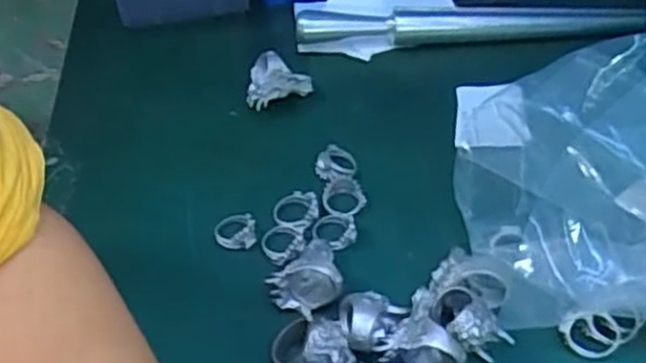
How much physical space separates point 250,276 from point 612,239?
16.4 centimetres

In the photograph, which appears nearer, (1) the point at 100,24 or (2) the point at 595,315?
(2) the point at 595,315

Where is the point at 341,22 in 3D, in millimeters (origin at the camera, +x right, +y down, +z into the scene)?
(10, -99, 472)

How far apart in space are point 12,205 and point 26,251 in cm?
2.2

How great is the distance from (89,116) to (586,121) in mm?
290

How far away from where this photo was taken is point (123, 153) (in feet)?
1.414

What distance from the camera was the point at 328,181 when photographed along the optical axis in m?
0.394

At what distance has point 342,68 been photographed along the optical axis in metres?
0.482

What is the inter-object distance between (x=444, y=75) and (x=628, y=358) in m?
0.210

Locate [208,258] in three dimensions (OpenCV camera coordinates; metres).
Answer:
(-0.059, 0.040, 0.368)

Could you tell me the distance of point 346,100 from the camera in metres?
0.459

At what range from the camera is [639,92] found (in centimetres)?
33.4

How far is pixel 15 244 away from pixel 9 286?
0.051ft

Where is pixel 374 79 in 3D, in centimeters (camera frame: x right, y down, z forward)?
(3.1, -6.5, 48.2)

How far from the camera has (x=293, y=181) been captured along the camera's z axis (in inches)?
15.50

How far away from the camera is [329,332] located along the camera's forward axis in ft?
0.999

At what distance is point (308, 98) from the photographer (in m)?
0.448

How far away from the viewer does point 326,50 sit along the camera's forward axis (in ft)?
1.563

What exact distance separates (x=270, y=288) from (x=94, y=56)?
24.8cm
